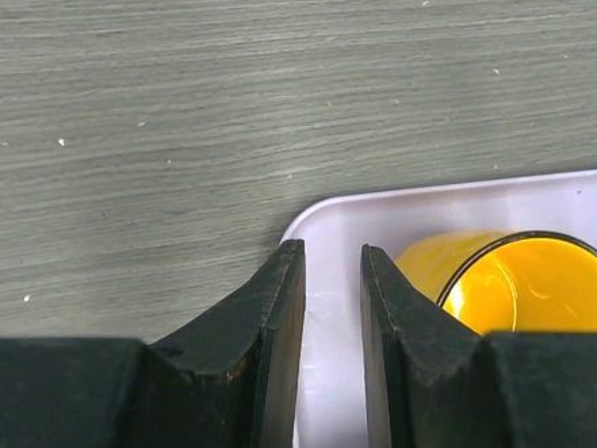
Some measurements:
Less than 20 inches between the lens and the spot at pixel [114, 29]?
Yes.
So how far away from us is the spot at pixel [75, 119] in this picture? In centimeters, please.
Its depth is about 25.2 centimeters.
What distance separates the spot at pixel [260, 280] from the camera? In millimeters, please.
About 112 millimeters.
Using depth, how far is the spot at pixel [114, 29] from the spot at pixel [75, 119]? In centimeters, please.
It's about 4.7 centimeters.
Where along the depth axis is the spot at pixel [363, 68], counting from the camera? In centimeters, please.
27.0 centimeters, roughly.
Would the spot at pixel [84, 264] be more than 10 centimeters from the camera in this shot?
Yes.
